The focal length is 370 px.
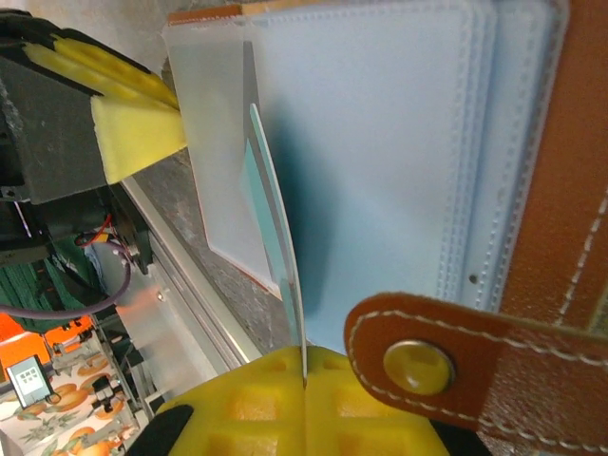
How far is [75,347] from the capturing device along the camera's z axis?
9.258ft

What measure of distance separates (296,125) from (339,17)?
0.029 metres

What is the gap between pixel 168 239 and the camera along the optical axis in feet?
0.908

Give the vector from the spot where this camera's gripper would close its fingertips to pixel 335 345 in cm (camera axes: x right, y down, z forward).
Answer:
(0.9, 0.3, 2.5)

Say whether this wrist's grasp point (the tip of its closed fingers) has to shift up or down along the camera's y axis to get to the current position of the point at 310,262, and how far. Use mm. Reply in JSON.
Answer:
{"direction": "up", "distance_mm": 24}

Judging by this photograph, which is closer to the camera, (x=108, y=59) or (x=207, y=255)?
(x=108, y=59)

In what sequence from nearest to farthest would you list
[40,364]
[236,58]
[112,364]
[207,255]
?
1. [236,58]
2. [207,255]
3. [40,364]
4. [112,364]

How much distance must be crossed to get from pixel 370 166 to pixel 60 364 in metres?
3.442

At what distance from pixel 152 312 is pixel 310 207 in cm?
41.2

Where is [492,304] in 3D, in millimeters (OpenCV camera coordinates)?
(36, 16, 72)

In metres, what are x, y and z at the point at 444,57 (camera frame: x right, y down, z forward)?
(0.022, -0.026, 0.058)

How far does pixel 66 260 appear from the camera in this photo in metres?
0.736

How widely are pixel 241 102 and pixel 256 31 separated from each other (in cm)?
2.3

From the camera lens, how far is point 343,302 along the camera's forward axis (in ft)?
0.346

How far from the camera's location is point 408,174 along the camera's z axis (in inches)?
2.83

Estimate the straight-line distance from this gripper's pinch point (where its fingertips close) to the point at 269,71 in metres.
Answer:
0.075

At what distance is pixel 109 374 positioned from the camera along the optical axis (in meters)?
2.855

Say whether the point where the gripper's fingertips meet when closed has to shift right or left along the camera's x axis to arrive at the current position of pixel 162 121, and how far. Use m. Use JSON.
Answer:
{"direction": "left", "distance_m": 0.060}

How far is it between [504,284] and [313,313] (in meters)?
0.068

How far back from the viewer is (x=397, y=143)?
0.233 ft

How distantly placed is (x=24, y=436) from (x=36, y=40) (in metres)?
3.420

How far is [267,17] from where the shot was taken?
90 mm

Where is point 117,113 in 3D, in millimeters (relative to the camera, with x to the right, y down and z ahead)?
(-72, -42, 139)

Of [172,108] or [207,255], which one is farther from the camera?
[207,255]

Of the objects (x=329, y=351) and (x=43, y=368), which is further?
(x=43, y=368)

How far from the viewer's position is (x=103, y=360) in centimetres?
287.3

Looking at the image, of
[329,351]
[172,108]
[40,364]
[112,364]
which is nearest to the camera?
[329,351]
